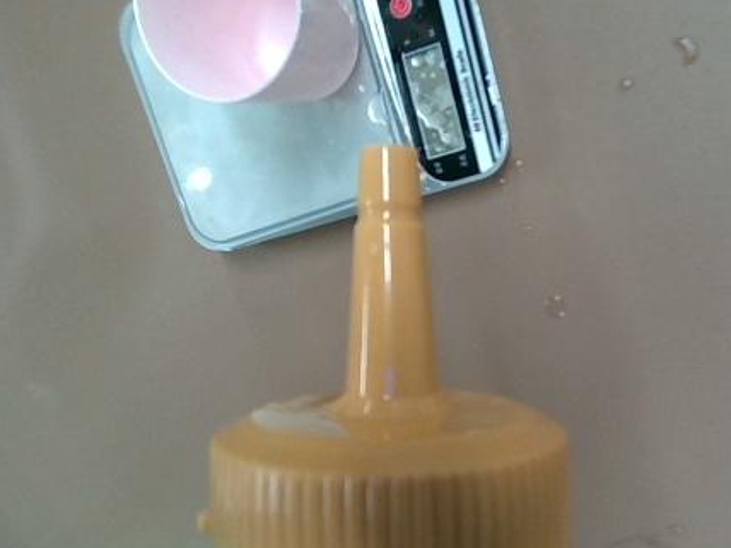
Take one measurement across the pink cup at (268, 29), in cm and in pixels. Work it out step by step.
Actual size ≈ 9.9 cm
Edges: (139, 29), (357, 29)
Apparent size = 357 - 139 = 218 px
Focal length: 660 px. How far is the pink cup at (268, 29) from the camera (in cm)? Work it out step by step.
Distance = focal length · actual size / apparent size = 660 · 9.9 / 218 = 30.0 cm
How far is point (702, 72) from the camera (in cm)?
32.9
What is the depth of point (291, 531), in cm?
7.3
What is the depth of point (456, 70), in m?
0.342
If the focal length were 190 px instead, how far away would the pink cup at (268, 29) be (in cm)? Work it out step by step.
Distance = focal length · actual size / apparent size = 190 · 9.9 / 218 = 8.6 cm
